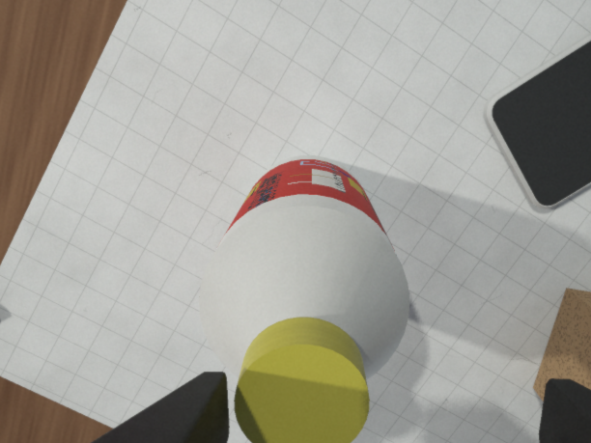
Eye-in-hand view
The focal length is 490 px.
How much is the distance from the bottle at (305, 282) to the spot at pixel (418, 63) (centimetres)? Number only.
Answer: 16.0
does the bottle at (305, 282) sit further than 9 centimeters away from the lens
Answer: Yes
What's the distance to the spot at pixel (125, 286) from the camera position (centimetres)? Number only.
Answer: 28.0
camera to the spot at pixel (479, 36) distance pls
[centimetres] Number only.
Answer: 23.8
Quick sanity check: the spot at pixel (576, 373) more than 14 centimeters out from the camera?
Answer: Yes
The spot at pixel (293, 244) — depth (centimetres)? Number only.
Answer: 13.8
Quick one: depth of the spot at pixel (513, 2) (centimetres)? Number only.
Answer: 23.3
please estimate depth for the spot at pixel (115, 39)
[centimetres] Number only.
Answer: 24.5
